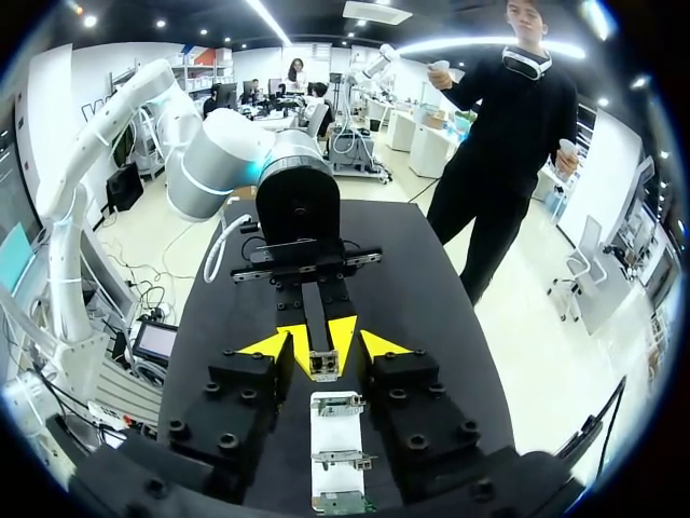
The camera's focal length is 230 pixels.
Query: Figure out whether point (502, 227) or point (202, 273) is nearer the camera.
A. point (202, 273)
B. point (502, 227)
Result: A. point (202, 273)
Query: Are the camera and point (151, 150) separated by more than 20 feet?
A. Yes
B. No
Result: B. No
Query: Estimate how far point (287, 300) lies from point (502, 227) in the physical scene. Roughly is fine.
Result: 3 feet
